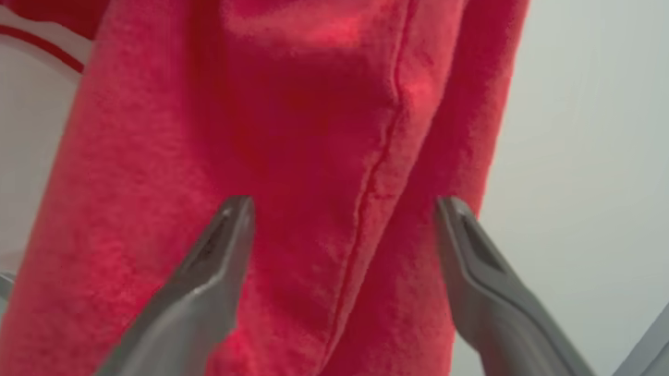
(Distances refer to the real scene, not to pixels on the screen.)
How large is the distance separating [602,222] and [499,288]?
56.1 centimetres

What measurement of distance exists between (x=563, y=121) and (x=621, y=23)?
0.389ft

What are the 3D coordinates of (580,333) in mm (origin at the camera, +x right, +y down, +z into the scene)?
(326, 193, 605)

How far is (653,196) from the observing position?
0.53 m

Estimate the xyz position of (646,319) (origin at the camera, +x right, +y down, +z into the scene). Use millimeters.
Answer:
(395, 166, 576)

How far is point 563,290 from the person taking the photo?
1.952ft

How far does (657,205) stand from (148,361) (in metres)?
0.62

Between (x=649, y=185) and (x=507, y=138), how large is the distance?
16.8 centimetres

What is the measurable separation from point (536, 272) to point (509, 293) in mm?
575

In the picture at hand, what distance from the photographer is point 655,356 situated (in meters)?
0.59

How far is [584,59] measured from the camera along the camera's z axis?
0.50 m

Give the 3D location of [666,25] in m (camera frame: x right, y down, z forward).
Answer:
(0.349, -0.171, 0.464)

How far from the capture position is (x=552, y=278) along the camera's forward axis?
0.59m

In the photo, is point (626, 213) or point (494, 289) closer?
point (494, 289)

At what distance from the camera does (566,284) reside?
0.59 m

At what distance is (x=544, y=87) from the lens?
0.52m

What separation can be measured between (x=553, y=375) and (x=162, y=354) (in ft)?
0.19

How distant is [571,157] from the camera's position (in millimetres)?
541

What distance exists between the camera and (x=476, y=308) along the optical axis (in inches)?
3.26
